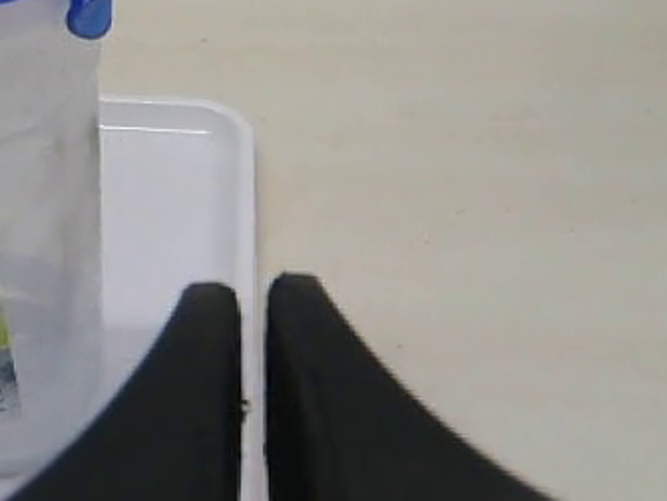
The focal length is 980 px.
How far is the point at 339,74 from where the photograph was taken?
0.54 meters

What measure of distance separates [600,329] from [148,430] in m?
0.35

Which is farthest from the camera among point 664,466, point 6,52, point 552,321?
point 552,321

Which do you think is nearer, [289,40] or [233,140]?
[233,140]

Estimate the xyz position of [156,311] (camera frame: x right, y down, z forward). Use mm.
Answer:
(-69, 24, 384)

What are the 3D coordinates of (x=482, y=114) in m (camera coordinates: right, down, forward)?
(0.078, -0.072, 0.521)

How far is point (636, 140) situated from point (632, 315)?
0.437 feet

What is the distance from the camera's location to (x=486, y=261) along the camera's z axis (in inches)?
17.00

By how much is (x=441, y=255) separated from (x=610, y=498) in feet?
0.40

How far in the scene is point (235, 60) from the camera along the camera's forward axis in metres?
0.54

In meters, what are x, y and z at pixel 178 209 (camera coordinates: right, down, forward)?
(-0.068, -0.017, 0.431)

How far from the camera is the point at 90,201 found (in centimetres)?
29.0

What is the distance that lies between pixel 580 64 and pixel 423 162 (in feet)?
0.48

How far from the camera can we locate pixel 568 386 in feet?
1.26

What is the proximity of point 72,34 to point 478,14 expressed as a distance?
0.42 m

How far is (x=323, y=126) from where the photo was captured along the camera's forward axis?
49.8 cm

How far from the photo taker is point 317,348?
0.10 m

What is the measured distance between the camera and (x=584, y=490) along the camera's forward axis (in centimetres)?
35.0

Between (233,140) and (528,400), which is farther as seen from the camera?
(233,140)

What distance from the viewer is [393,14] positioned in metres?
0.60

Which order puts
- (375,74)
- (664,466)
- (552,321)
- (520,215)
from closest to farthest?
(664,466) → (552,321) → (520,215) → (375,74)

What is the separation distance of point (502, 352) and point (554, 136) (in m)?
0.16

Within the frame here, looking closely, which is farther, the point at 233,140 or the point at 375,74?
the point at 375,74
